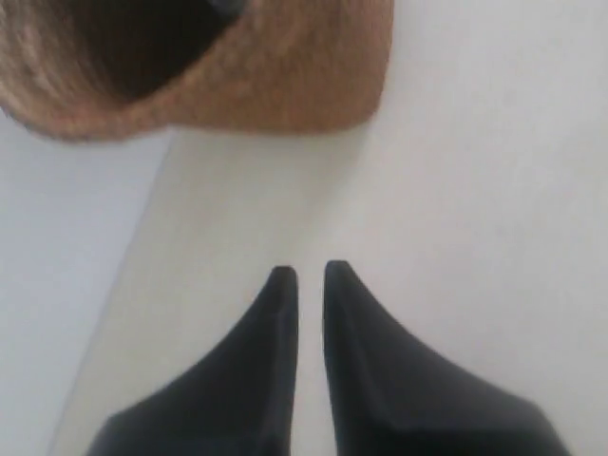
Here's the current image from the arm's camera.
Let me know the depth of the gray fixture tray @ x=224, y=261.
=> no gray fixture tray in this image
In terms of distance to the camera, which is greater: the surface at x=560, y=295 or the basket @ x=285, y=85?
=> the surface at x=560, y=295
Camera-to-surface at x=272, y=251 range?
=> approximately 0.458 metres
